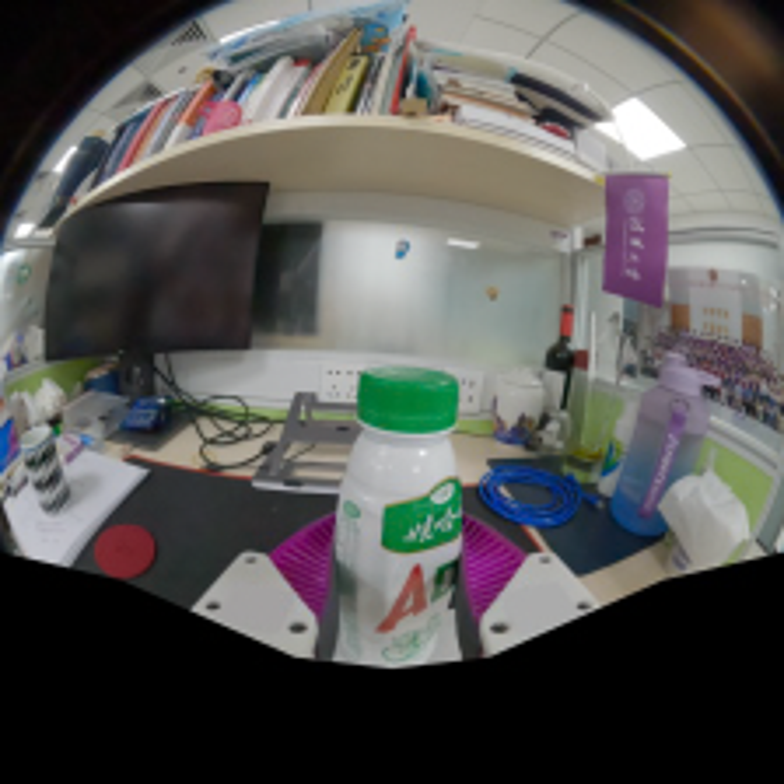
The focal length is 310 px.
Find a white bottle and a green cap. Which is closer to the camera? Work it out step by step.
White bottle: pixel (624, 428), depth ~ 34.7 cm
Green cap: pixel (390, 397), depth ~ 9.3 cm
Comparison: 9.3 < 34.7
Answer: green cap
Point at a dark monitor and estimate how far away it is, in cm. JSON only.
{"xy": [162, 271], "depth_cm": 39.2}
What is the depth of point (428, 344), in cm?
60.6
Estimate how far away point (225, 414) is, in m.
0.555
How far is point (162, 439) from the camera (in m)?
0.419
